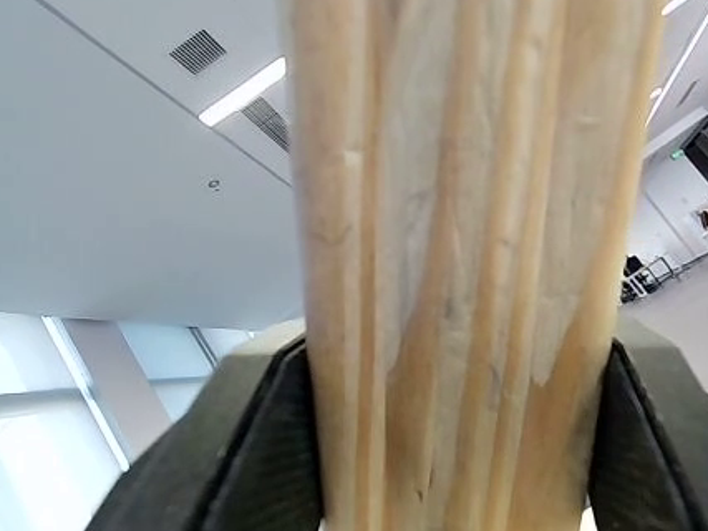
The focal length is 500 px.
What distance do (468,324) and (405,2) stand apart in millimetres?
42

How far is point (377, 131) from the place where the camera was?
6.7 centimetres

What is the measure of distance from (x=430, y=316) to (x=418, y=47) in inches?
1.37

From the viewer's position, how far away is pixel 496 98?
0.064m

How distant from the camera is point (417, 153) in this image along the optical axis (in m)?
0.066

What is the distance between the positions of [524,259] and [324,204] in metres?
0.028

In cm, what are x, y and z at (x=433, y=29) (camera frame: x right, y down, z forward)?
(1.0, -3.0, 6.4)

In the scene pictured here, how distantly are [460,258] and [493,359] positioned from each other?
0.61 inches

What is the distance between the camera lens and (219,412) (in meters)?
0.067

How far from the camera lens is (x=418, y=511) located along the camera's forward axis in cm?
7.6

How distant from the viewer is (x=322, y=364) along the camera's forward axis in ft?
0.246

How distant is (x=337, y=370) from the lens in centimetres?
7.4

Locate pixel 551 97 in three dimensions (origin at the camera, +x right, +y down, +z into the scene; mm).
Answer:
(25, -22, 63)

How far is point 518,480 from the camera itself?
0.073m

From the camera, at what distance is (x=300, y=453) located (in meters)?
0.076

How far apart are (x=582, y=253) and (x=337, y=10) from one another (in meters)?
0.044

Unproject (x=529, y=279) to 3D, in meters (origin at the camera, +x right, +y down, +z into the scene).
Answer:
(0.024, 0.002, 0.066)

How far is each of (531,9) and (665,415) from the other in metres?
0.052
